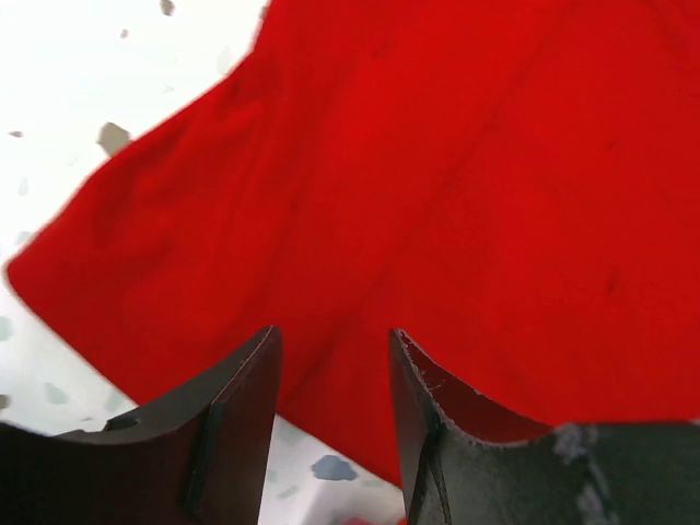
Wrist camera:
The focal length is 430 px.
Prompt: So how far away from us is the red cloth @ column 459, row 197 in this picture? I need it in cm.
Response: ~20.4 cm

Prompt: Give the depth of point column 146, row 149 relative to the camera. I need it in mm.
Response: ~186 mm

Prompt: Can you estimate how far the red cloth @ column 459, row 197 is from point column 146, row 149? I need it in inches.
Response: ~5.7 in

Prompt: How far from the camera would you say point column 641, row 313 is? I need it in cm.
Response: ~21.6 cm

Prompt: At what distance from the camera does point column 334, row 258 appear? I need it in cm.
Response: ~19.7 cm

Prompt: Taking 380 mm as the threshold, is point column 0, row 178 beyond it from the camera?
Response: no

